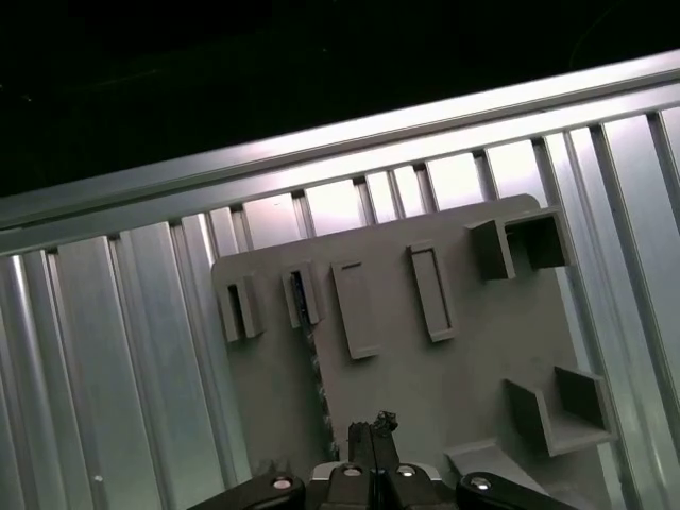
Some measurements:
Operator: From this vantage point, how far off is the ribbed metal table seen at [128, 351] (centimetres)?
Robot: About 25.5 centimeters.
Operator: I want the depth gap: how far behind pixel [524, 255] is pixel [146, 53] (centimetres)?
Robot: About 75.1 centimeters.
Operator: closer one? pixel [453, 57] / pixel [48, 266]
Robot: Pixel [48, 266].
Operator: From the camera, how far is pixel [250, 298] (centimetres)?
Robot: About 23.8 centimeters.
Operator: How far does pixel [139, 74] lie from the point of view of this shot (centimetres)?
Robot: About 100.5 centimeters.
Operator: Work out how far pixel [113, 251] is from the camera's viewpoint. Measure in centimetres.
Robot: About 26.0 centimeters.
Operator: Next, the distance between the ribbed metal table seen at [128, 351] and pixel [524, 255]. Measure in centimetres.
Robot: About 25.0 centimeters.
